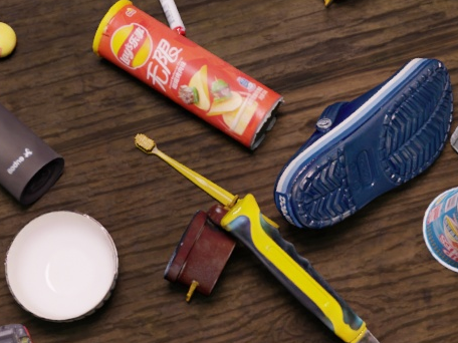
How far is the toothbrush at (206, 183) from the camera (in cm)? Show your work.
Edges: (136, 135), (277, 228)
Actual size parallel to the image plane ≈ 18.7 cm
Size in pixels = √((277 − 136)² + (228 − 135)²) = 169 px
Focal length ≈ 920 px
Depth = focal length × actual size / size in pixels = 920 × 18.7 / 169 = 101.8 cm
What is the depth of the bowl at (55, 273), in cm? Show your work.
Edges: (5, 266), (119, 266)
Actual size parallel to the image plane ≈ 12.0 cm
Size in pixels = 119 − 5 = 114 px
Depth = focal length × actual size / size in pixels = 920 × 12.0 / 114 = 96.8 cm
